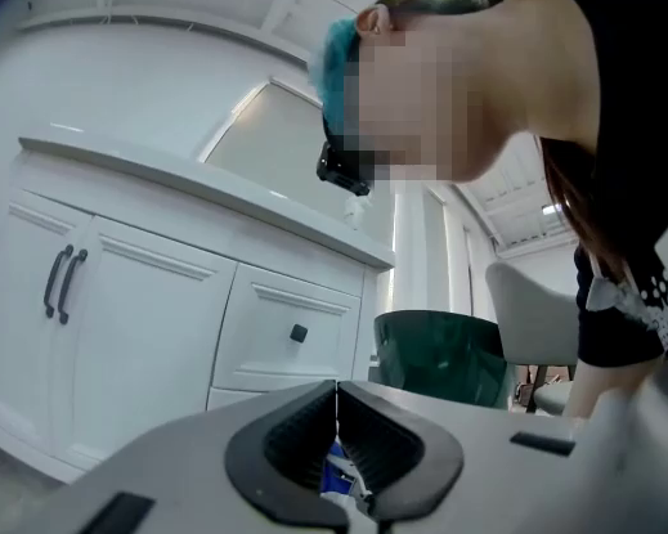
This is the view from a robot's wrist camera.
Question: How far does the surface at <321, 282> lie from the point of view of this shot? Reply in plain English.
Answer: Along the camera's viewing axis, the surface at <321, 282> is 0.441 m out.

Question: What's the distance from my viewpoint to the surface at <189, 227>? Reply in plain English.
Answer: In this image, the depth of the surface at <189, 227> is roughly 0.292 m.

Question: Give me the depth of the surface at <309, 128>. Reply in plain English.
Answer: From the viewpoint of this photo, the surface at <309, 128> is 1.459 m away.

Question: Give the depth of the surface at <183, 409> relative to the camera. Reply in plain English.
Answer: The surface at <183, 409> has a depth from the camera of 0.219 m.

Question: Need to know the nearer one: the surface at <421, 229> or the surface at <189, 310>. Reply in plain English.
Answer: Of the surface at <421, 229> and the surface at <189, 310>, the shallower in depth is the surface at <189, 310>.

